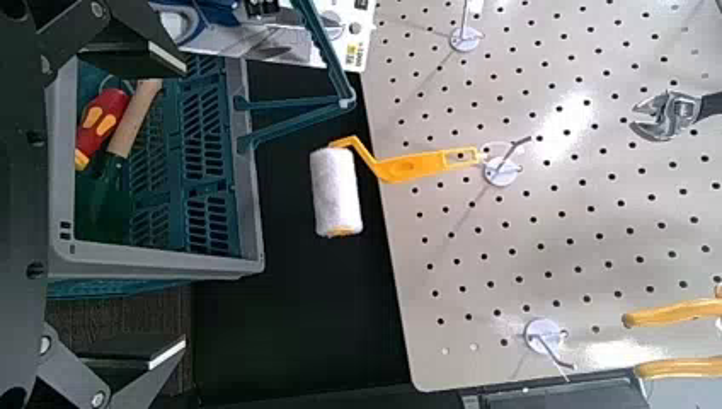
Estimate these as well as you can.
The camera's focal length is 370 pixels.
<question>Estimate how far from the lens the crate at (162, 188) is. [centimetres] Just the number.</question>
<answer>37.3</answer>
<question>camera distance: the point at (183, 377) less than the point at (70, 145)? Yes or no?</question>
<answer>No</answer>
<question>please estimate depth for the point at (183, 97)
[centimetres] Just the number.</question>
<answer>39.1</answer>
